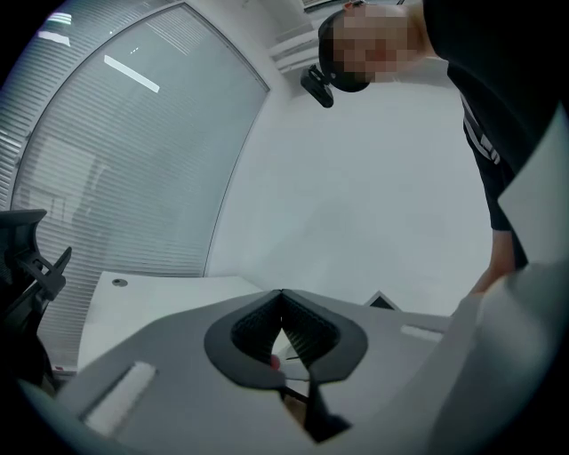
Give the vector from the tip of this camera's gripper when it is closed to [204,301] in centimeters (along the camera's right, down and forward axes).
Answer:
(-34.1, 26.8, 36.4)

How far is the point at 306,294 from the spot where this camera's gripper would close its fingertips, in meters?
0.017

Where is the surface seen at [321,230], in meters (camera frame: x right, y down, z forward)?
(0.221, 0.028, 0.752)

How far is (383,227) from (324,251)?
0.337 m

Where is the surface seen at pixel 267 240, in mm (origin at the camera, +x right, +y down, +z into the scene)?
(-110, 102, 925)

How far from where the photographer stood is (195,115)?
1.712 ft

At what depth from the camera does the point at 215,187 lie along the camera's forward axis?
0.743 m

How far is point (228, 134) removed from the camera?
2.412ft

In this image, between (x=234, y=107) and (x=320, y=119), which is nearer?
(x=234, y=107)

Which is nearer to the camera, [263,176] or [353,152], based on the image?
[353,152]

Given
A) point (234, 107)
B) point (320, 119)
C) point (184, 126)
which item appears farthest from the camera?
point (320, 119)

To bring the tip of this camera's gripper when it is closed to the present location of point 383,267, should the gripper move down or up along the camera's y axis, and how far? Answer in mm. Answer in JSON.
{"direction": "down", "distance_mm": 155}

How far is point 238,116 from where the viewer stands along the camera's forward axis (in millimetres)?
755

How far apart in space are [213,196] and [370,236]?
0.903 m

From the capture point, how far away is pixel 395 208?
572 mm

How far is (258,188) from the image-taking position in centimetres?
104.6

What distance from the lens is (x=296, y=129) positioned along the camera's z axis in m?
0.995

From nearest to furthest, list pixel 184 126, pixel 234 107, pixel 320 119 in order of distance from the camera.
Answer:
pixel 184 126 < pixel 234 107 < pixel 320 119

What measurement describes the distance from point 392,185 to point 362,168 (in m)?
0.199

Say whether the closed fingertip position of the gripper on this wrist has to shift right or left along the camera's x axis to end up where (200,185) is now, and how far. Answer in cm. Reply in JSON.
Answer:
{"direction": "left", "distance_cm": 46.5}

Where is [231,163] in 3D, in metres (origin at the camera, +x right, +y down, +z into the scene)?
(-0.339, -0.416, 0.808)

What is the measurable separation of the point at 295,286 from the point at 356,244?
0.420m

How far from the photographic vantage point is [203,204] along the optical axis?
0.695m

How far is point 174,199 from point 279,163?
0.775 meters

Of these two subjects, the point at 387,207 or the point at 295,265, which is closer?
the point at 387,207

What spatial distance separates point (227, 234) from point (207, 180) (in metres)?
0.363

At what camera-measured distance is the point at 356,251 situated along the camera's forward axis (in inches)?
25.12
